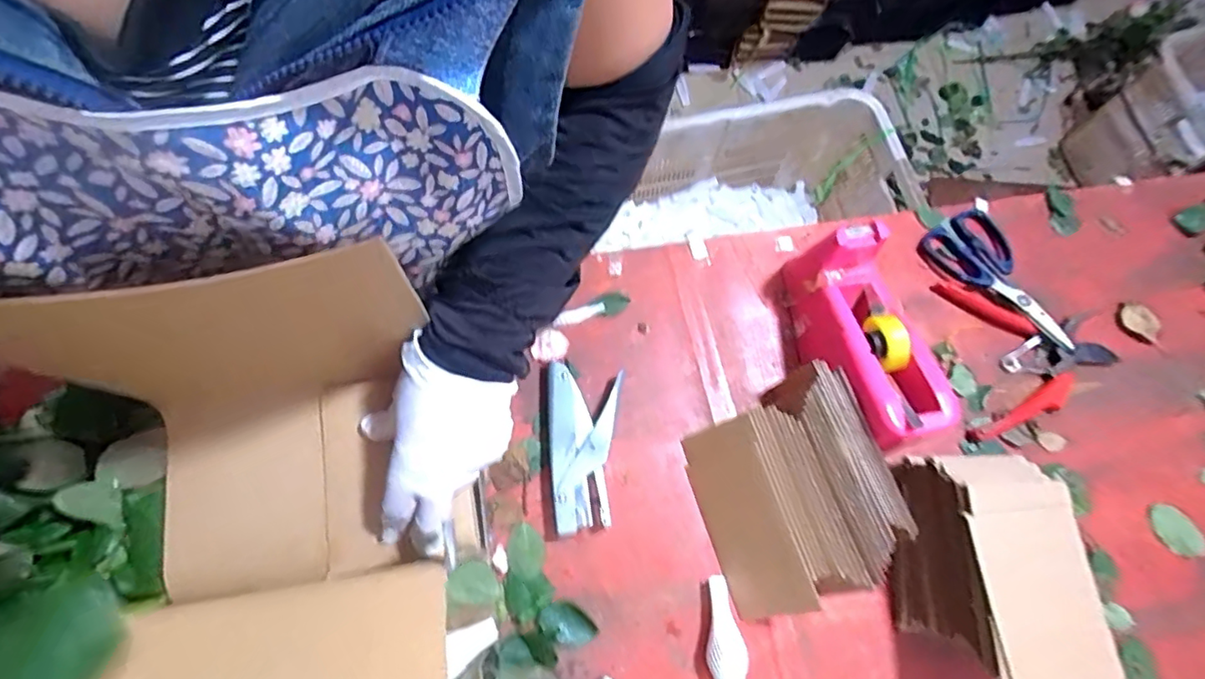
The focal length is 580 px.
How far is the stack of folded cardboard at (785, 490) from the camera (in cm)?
50.4
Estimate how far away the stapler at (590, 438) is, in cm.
52.8
